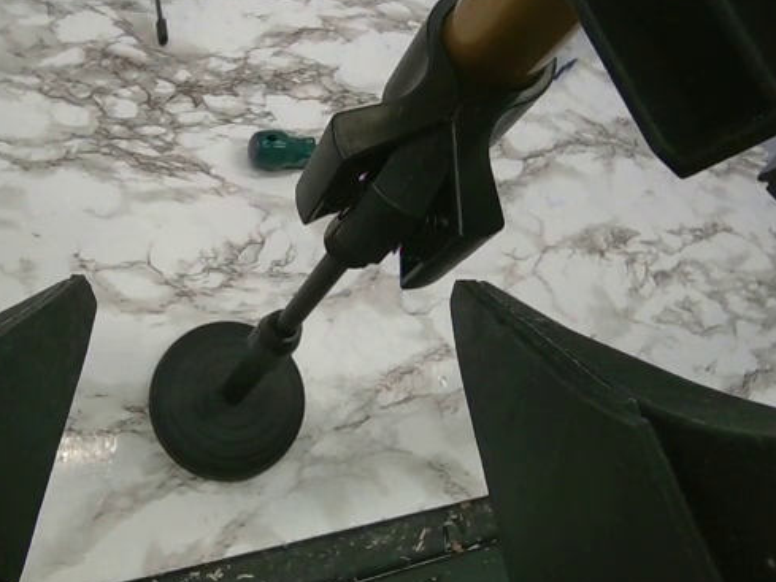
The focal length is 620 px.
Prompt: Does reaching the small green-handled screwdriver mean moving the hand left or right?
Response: left

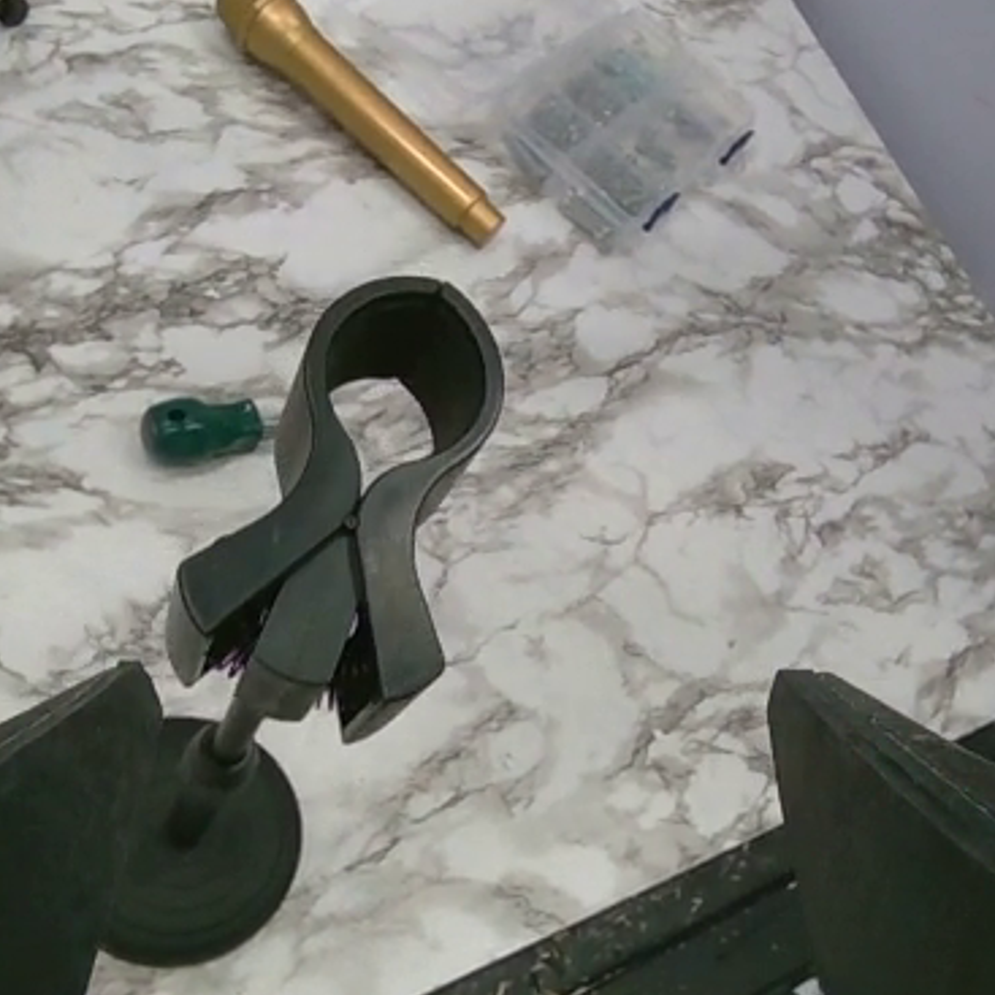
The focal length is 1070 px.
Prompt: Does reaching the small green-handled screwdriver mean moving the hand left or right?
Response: left

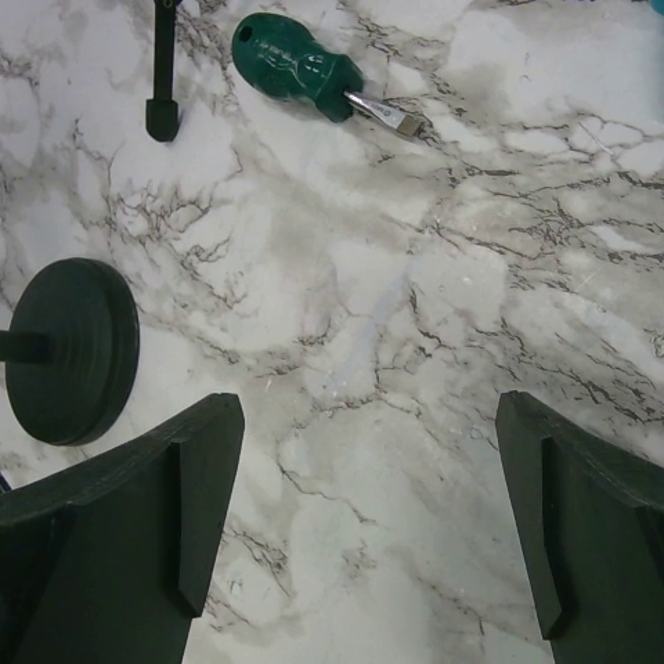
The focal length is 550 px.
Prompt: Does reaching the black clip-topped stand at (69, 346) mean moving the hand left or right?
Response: left

